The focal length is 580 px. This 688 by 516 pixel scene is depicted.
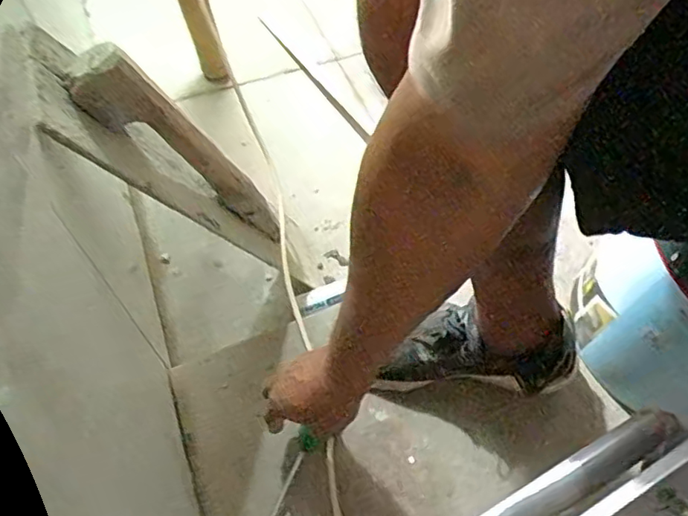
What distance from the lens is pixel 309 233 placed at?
891mm

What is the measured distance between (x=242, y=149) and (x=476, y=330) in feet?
1.74

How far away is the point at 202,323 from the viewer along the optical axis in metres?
0.82

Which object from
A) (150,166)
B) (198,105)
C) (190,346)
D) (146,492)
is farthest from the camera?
(198,105)

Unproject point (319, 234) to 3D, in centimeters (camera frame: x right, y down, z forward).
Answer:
(-3.8, -3.6, 90.1)

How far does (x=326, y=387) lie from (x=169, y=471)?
0.28 m

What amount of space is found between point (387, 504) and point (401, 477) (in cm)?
3.3

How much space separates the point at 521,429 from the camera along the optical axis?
2.288 feet

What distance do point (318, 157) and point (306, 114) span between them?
0.307ft

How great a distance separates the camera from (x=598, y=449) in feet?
0.93

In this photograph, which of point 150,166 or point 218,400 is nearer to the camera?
point 150,166

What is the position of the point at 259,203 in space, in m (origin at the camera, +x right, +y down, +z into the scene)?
(-0.101, -0.066, 0.703)

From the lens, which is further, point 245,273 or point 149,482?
point 245,273

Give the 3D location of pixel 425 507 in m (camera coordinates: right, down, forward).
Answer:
(0.090, 0.278, 0.649)

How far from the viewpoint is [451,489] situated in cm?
66.4

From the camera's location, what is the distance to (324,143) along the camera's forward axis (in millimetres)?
1219

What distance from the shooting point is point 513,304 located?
62.5 cm

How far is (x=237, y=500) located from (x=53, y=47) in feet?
1.60

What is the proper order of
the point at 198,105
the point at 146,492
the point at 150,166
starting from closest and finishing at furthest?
1. the point at 150,166
2. the point at 146,492
3. the point at 198,105

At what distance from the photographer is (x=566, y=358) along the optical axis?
0.65 meters

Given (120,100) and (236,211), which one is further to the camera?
(236,211)

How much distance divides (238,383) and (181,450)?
0.323ft

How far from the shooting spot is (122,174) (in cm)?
51.1
